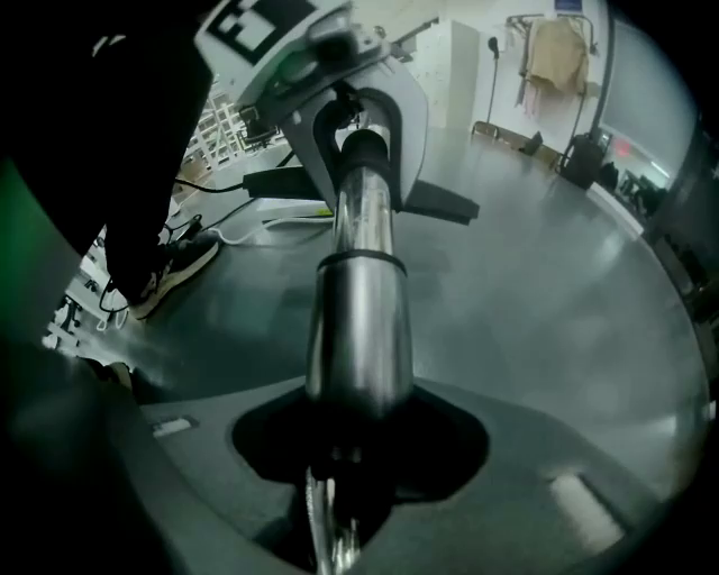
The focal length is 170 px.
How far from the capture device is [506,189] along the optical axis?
16.04 inches

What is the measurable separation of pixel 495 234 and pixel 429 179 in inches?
10.70

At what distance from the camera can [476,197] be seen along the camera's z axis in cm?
37.2

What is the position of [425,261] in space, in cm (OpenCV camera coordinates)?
(10.2, -4.3, 26.2)

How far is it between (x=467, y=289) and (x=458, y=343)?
0.280 feet

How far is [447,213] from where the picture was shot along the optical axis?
145 mm

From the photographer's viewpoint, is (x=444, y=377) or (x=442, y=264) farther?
(x=442, y=264)

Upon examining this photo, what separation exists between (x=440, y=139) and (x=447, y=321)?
1.259 metres

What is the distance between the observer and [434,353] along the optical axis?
184mm

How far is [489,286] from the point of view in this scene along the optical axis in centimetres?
22.4

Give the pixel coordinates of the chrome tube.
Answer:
(360, 327)

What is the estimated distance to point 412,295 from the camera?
0.229 m

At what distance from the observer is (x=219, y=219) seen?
437 millimetres

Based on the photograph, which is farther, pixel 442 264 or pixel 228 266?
pixel 228 266

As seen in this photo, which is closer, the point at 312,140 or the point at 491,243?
the point at 312,140

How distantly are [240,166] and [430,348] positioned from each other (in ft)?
5.060

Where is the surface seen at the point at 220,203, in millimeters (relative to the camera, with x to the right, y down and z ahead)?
(-563, -335, 521)

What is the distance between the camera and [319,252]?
0.293m
